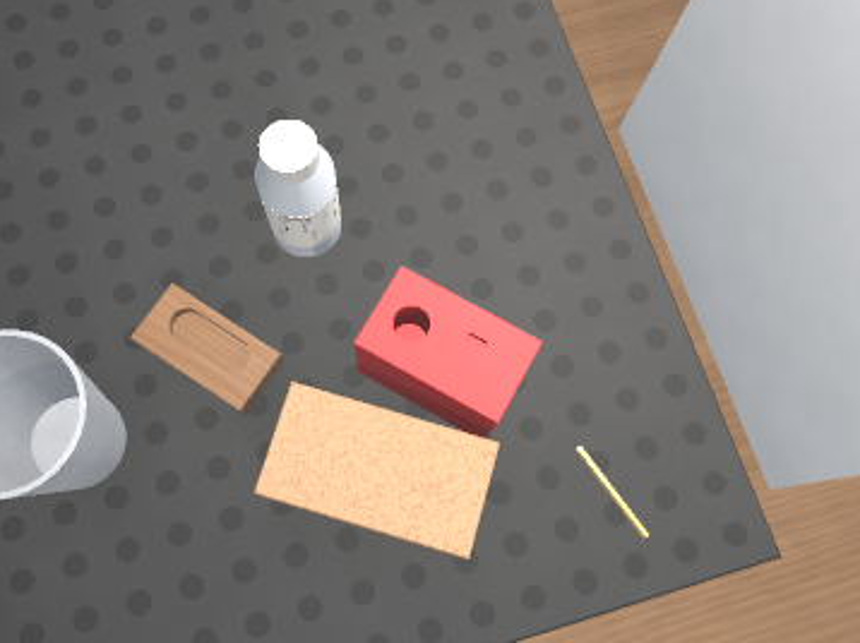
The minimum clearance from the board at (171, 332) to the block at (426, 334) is 4 cm.
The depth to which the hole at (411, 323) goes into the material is 3 cm.
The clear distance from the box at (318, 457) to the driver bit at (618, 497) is 5 cm.
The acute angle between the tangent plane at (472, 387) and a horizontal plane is 0°.
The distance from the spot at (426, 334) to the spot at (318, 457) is 9 cm.
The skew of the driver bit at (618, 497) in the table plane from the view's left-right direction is 54°.
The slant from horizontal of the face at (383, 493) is 0°.
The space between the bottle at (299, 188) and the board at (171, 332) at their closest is 6 cm.
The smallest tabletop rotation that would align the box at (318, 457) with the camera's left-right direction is 16°.
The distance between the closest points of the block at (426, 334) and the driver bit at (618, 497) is 5 cm.
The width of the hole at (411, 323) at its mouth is 2 cm.
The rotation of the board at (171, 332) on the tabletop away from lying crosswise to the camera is 32°.
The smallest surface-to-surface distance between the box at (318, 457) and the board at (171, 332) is 2 cm.
